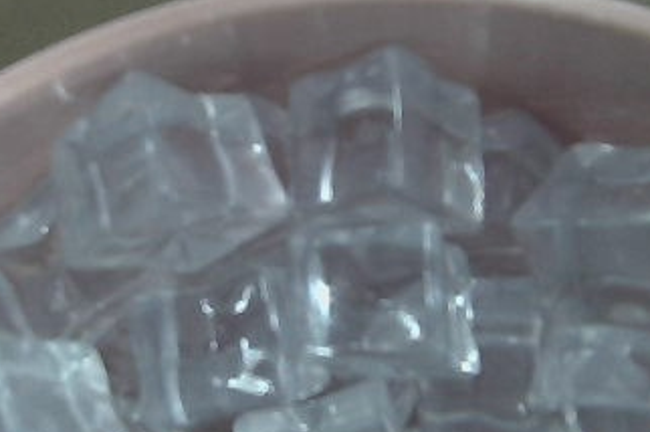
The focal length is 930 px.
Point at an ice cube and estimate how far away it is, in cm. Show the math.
Location: (384, 132)
Opposite edges: (293, 139), (479, 139)
Size in pixels = 479 - 293 = 186 px
Physical size ~ 2.7 cm
Distance = focal length * physical size / size in pixels = 930 * 2.7 / 186 = 13.5 cm
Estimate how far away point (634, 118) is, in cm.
12.8
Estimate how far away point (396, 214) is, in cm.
13.2
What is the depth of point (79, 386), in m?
0.138
